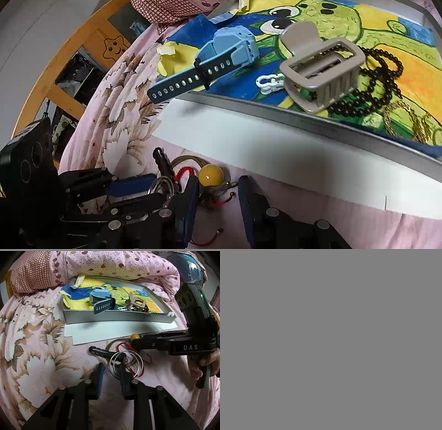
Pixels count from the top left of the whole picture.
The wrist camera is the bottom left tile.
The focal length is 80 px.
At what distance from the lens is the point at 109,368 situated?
0.390 ft

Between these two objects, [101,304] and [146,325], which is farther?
[146,325]

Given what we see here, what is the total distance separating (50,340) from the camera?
0.354 feet

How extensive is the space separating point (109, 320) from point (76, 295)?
141mm

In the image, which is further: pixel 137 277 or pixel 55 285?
pixel 137 277

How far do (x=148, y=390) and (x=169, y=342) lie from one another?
0.203 ft

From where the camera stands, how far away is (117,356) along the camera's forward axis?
12.7 cm

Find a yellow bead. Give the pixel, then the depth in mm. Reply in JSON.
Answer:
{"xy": [135, 337], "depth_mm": 144}

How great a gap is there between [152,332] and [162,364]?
3.41 inches

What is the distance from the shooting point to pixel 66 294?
0.424 ft

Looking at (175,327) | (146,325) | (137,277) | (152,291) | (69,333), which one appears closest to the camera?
(69,333)

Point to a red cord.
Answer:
(123, 346)

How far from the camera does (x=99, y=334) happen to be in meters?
0.153

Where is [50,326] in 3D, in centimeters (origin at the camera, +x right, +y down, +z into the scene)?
(-10.6, -3.0, 11.8)

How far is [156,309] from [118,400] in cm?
32.6

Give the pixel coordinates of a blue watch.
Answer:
[101, 299]

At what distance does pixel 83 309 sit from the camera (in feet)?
0.597

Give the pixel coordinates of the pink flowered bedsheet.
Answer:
(34,347)

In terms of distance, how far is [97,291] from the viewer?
16.7 cm

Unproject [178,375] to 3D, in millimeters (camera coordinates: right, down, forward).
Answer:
(154, 71, 135)

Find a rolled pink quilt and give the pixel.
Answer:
(116, 265)

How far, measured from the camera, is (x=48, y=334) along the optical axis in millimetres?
109

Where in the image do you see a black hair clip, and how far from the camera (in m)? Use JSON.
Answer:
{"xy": [100, 352], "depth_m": 0.126}
